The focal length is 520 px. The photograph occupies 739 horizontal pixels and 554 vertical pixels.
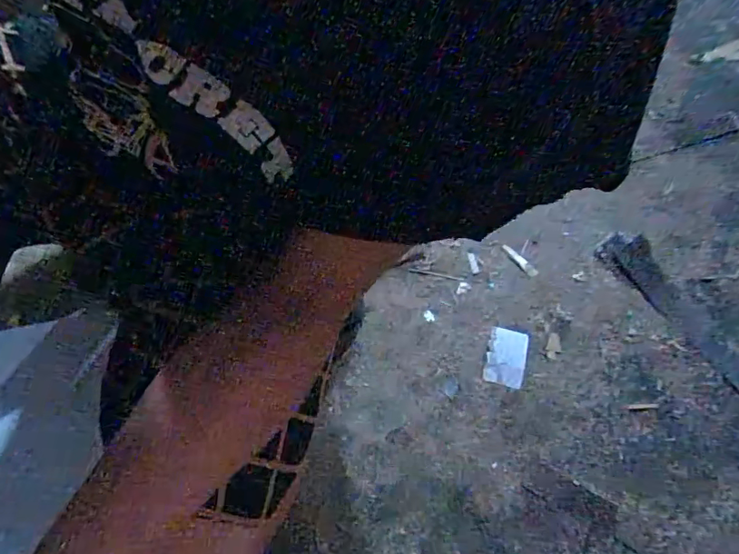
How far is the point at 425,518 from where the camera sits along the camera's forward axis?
25.17 inches

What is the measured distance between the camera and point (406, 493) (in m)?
0.655

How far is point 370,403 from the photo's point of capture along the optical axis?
0.712 m

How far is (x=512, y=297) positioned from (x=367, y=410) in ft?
0.878

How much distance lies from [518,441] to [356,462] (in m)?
0.216

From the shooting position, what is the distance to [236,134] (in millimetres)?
271

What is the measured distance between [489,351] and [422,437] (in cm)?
15.6

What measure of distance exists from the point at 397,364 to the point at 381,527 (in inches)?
8.28

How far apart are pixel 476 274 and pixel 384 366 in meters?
0.197

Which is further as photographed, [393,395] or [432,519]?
[393,395]

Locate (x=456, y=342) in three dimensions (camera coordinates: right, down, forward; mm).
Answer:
(124, 94, 734)

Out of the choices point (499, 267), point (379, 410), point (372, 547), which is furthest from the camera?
point (499, 267)

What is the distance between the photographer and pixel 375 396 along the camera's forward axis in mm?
719

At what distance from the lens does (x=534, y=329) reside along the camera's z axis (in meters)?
0.750

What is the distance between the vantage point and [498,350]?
736 mm

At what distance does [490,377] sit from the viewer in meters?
0.728

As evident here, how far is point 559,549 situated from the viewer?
2.039ft

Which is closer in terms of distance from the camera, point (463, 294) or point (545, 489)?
point (545, 489)

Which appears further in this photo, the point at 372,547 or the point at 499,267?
the point at 499,267

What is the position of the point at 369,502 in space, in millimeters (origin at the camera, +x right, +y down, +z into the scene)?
(1, 286, 654)

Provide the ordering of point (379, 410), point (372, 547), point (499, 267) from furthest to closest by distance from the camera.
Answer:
point (499, 267)
point (379, 410)
point (372, 547)

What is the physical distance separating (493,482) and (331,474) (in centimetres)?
21.3

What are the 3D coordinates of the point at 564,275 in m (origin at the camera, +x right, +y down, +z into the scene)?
(0.299, -0.002, 0.792)
